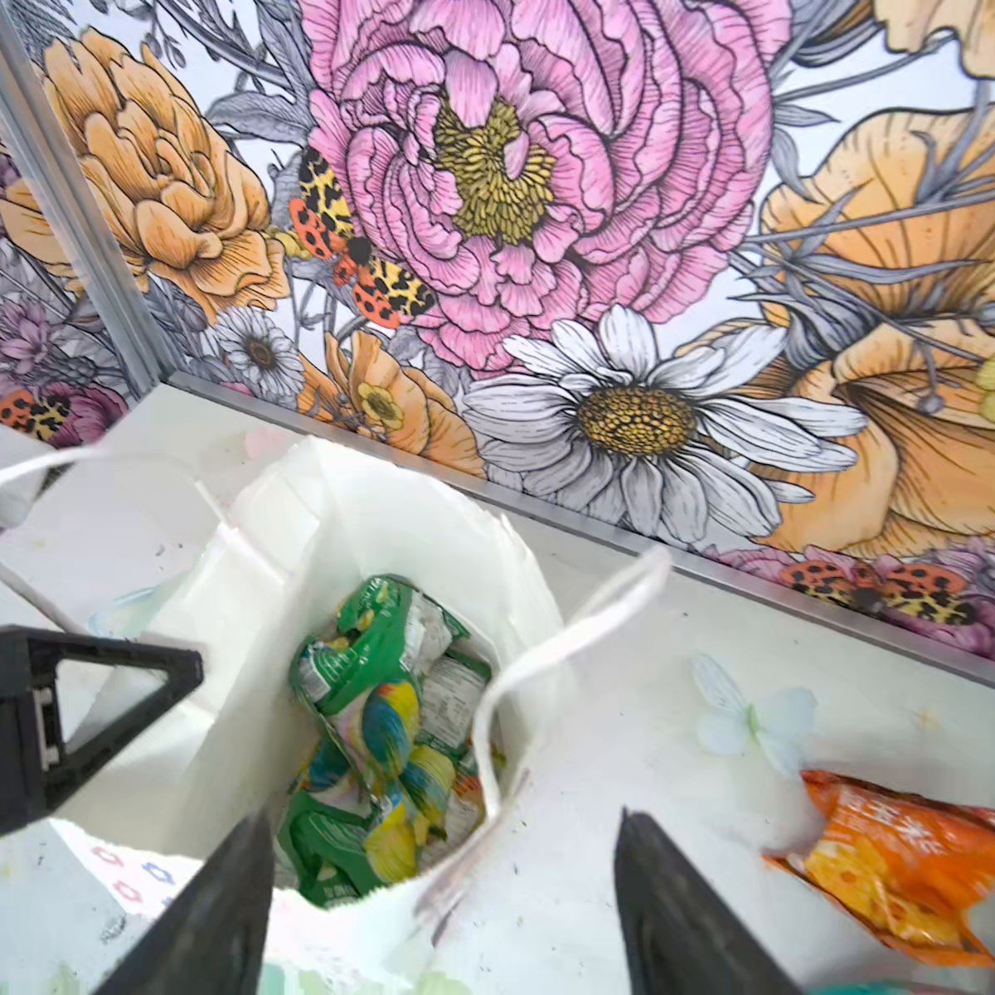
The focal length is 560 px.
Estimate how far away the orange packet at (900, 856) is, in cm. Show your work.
Actual size ≈ 9.0 cm
Edges: (870, 932), (924, 799)
Size in the image = sqrt((924 - 870)^2 + (932 - 799)^2) = 144 px
Distance from the camera = focal length * actual size / size in the image = 560 * 9.0 / 144 = 35.0 cm
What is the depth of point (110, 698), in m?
0.234
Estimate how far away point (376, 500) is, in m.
0.329
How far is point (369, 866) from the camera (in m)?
0.318
